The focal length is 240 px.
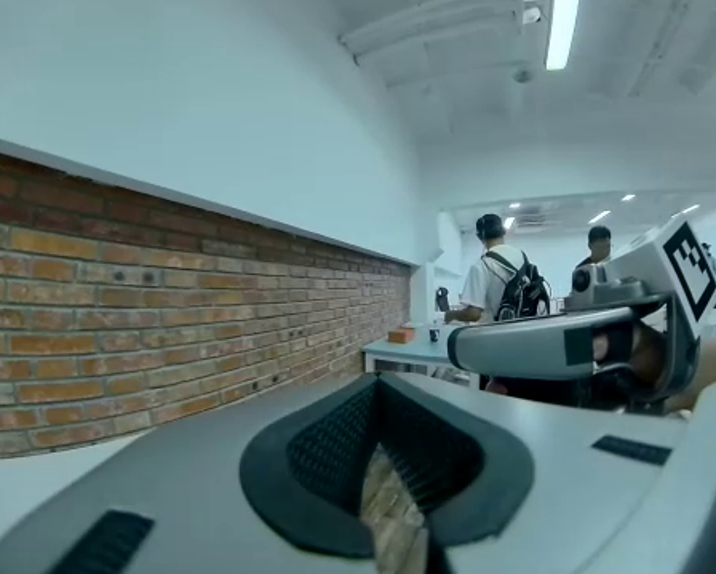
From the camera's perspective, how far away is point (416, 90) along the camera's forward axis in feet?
6.038

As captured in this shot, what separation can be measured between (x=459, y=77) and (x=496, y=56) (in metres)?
0.401

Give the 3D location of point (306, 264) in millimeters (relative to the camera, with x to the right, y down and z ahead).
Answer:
(-261, -110, 1196)

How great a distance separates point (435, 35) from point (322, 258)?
5.350 ft

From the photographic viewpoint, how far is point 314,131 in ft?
3.214

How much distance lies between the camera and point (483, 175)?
2376mm

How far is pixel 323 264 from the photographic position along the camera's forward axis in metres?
1.317

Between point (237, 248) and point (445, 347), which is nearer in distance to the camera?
point (237, 248)

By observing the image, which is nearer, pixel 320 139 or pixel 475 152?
pixel 320 139

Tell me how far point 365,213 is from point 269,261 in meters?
0.715

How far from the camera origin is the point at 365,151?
1441 millimetres

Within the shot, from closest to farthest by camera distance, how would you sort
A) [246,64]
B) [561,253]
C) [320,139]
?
[246,64] < [320,139] < [561,253]

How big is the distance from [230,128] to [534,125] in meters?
3.151

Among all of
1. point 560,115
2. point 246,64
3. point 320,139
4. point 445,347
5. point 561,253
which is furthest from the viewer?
point 561,253

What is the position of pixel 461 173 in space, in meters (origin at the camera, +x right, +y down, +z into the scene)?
(1.215, -1.322, 2.495)

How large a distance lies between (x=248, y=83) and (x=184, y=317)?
0.817m

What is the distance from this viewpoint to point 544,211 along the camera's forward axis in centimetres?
444.6

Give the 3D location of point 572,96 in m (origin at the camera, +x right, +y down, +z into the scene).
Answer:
(2.337, -1.997, 1.550)

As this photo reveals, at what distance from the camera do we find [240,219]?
33.43 inches

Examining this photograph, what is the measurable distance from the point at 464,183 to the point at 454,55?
1.407 m

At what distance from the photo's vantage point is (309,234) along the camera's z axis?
105.3cm

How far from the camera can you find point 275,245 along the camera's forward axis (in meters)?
1.016

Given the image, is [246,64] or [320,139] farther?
[320,139]
